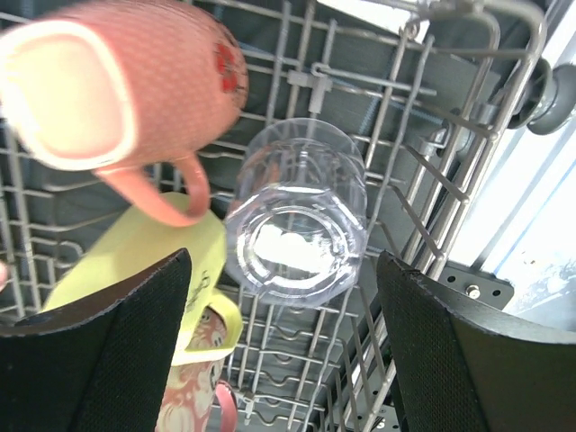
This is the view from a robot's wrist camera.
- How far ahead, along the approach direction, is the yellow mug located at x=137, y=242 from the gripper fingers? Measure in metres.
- approx. 0.027 m
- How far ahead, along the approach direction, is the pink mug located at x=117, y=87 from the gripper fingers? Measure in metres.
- approx. 0.026 m
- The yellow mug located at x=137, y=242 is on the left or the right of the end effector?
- left
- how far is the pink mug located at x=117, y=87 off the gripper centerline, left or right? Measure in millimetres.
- left by 55 mm
